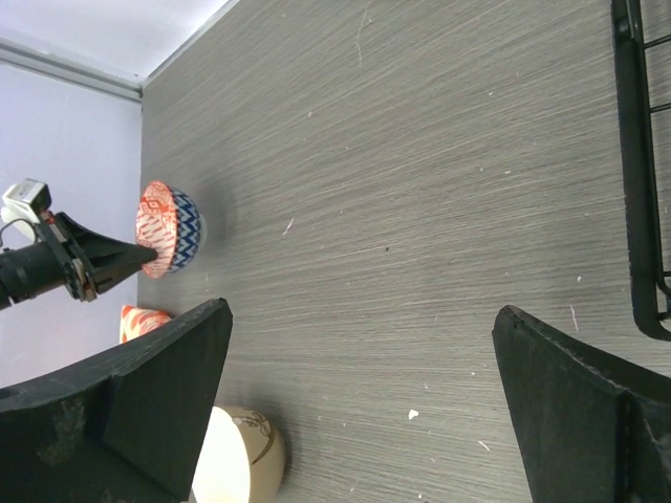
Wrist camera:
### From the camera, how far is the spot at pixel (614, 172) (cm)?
26.6 cm

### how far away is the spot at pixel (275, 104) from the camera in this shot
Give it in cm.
54.0 cm

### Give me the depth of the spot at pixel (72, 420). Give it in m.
0.074 m

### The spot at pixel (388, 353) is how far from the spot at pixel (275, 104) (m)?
0.324 m

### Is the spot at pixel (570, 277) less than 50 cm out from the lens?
yes

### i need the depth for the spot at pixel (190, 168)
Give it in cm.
68.9 cm

